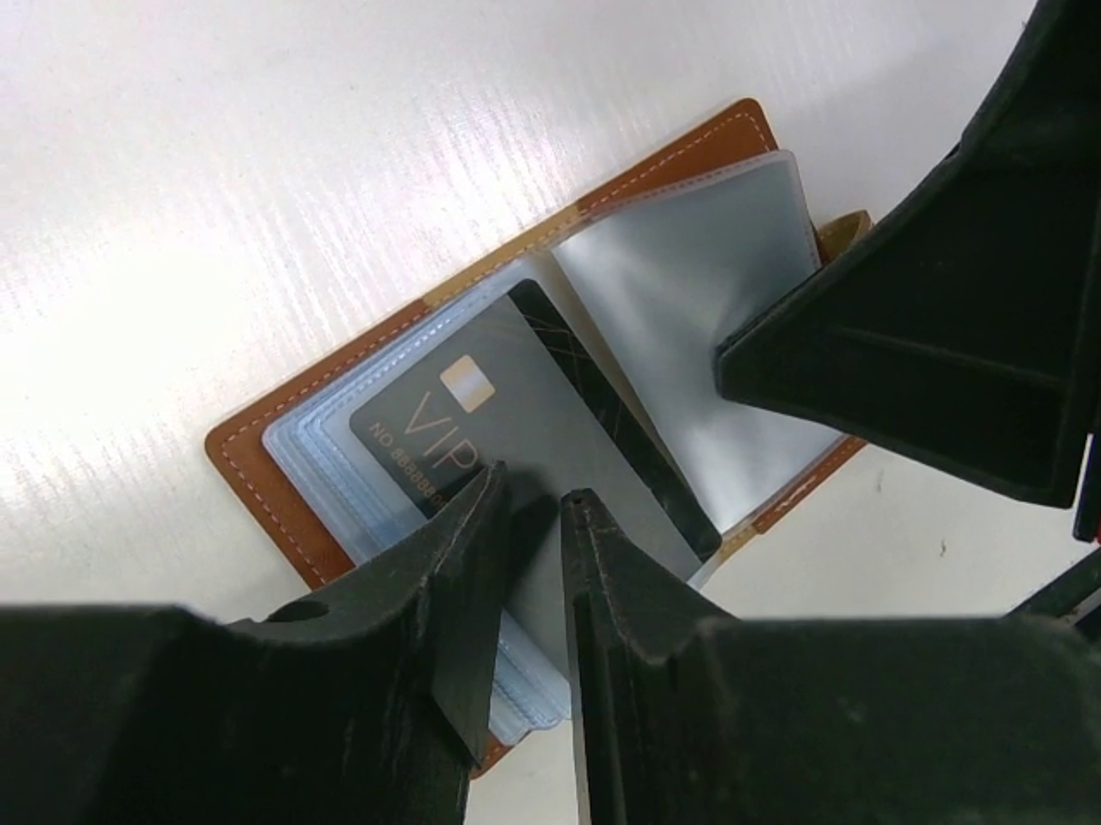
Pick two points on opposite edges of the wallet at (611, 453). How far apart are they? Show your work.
Actual size ≈ 9.6 cm
Opposite edges: (487, 257), (691, 579)
Apparent size = √((691 - 487)² + (579 - 257)²) = 381 px
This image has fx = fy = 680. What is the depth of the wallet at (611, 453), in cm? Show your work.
Distance from the camera = focal length · actual size / apparent size = 680 · 9.6 / 381 = 17.1 cm
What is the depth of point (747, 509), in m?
0.181
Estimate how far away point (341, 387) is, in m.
0.148
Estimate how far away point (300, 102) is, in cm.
14.6
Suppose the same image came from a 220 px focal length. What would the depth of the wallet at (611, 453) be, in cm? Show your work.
Distance from the camera = focal length · actual size / apparent size = 220 · 9.6 / 381 = 5.5 cm
